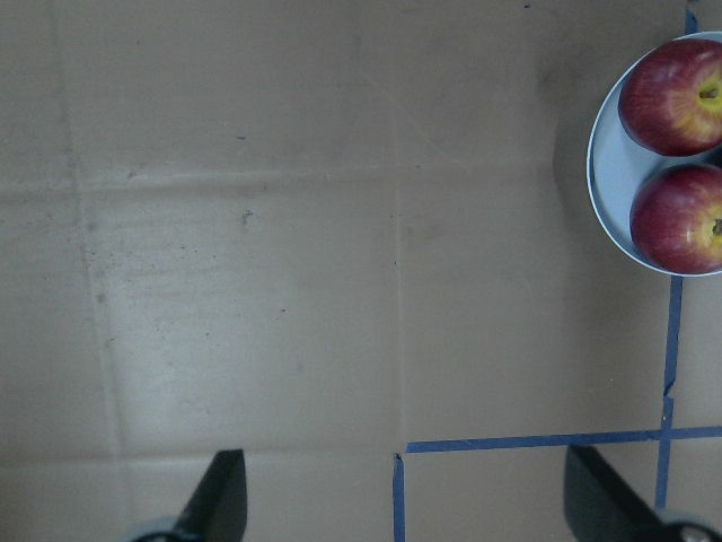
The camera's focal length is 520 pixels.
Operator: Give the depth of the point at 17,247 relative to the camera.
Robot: 419 mm
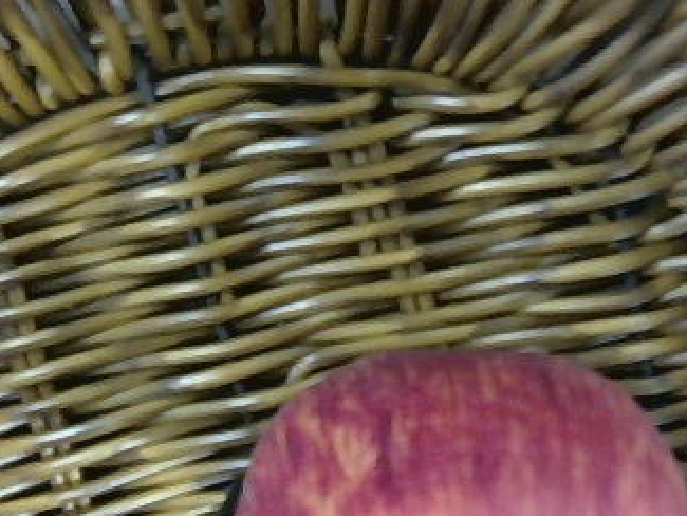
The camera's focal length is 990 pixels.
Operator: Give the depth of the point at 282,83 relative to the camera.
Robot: 165 mm
